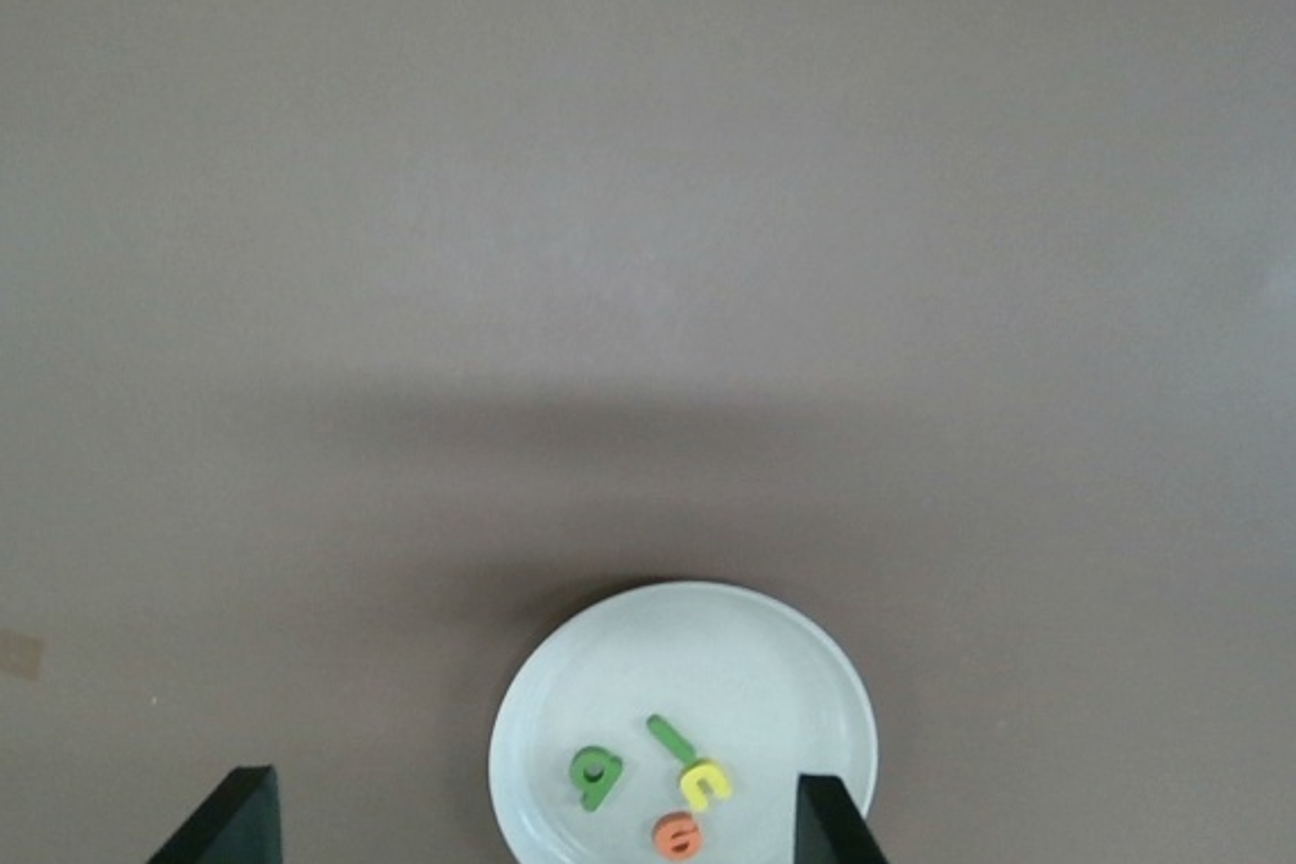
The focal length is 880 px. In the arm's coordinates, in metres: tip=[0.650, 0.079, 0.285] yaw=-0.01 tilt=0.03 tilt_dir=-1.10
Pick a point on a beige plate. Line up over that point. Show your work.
Beige plate: pixel (745, 645)
Spot straight below the gripper: (569, 510)
Error right in the picture ≈ 0.091 m
Error up in the picture ≈ -0.073 m
Picture right, in the arm's axes = (cos(yaw), sin(yaw)) = (cos(-0.01), sin(-0.01)) = (1.000, -0.010)
Picture up, in the arm's axes = (-sin(yaw), cos(yaw)) = (0.010, 1.000)
Move = error right * picture right + error up * picture up = 0.091 * (1.000, -0.010) + (-0.073) * (0.010, 1.000) = (0.090, -0.074) m
New position = tip + move = (0.650, 0.079) + (0.090, -0.074) = (0.740, 0.005) m
Length of the move = sqrt(0.090^2 + (-0.074)^2) = 0.117 m
Already lined up (within 0.02 m)? 0.117 >= 0.02, so no
